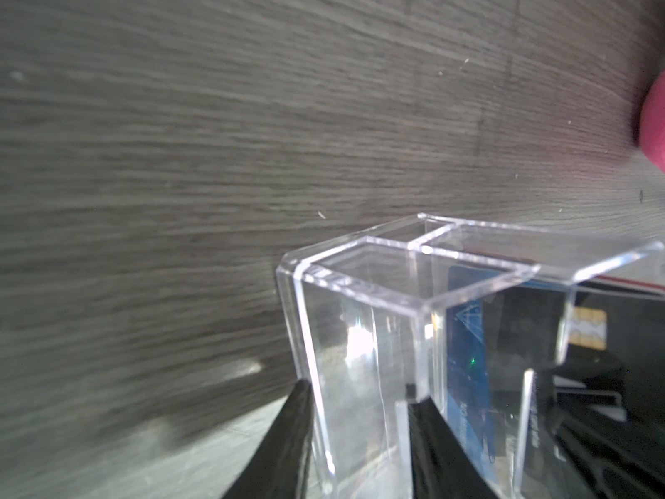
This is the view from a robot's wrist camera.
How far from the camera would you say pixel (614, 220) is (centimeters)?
19.7 centimeters
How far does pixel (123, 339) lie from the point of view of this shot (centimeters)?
7.7 centimeters
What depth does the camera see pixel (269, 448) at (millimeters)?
68 millimeters
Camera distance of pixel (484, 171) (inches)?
4.7 inches
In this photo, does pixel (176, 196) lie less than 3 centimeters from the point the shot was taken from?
no
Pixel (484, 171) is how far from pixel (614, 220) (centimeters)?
16.7 centimeters
